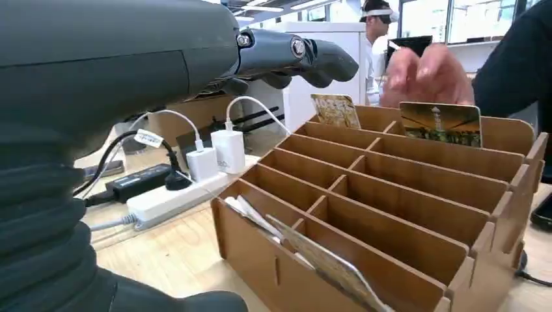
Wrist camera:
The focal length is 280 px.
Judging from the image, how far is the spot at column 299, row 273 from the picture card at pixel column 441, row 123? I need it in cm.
14.5

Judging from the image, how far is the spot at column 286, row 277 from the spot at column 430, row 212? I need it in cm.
10.7

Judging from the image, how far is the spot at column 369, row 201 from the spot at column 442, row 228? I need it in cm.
5.4

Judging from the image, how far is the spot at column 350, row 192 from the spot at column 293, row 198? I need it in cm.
5.3

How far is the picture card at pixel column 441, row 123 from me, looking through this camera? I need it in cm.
19.8

